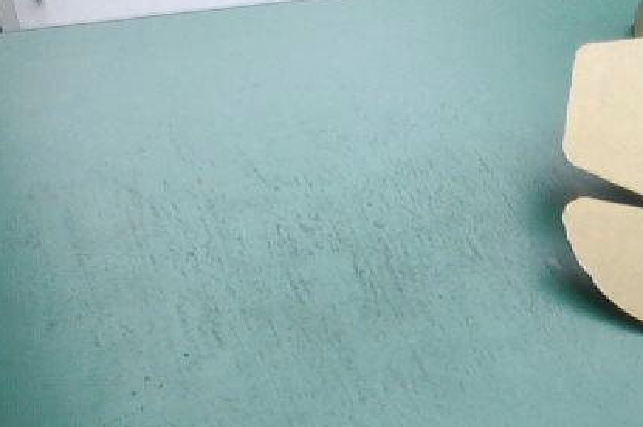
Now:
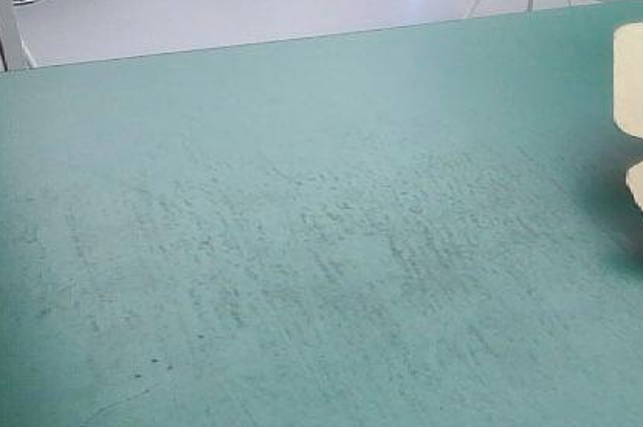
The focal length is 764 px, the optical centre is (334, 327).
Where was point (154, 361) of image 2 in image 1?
[147, 378]
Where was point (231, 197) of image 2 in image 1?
[214, 202]
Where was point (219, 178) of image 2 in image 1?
[203, 179]
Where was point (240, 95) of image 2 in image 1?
[225, 74]
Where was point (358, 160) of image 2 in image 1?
[331, 162]
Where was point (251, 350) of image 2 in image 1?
[229, 371]
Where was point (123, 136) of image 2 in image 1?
[113, 123]
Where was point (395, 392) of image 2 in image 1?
[346, 416]
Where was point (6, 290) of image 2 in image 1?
[17, 299]
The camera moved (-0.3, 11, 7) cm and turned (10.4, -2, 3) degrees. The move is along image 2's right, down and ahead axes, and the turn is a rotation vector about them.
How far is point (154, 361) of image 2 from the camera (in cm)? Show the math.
Match in image 1: (147, 378)
Lens distortion: small
Corrected for the turn = (147, 378) rotated by (-10.4, 2, -3) degrees = (177, 529)
Disparity in y = 529 - 361 = 168 px
Pixels from centre = 529 - 327 = 202 px
Depth = (focal length * move down - pixels from centre * move ahead) / disparity = (764 * 11 - 202 * 7) / 168 = (8404 - 1414) / 168 = 6990 / 168 = 41.6 cm
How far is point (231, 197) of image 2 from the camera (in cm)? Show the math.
Match in image 1: (214, 202)
Lens distortion: small
Corrected for the turn = (214, 202) rotated by (-10.4, 2, -3) degrees = (240, 348)
Disparity in y = 348 - 197 = 151 px
Pixels from centre = 348 - 327 = 21 px
Depth = (focal length * move down - pixels from centre * move ahead) / disparity = (764 * 11 - 21 * 7) / 151 = (8404 - 147) / 151 = 8257 / 151 = 54.7 cm
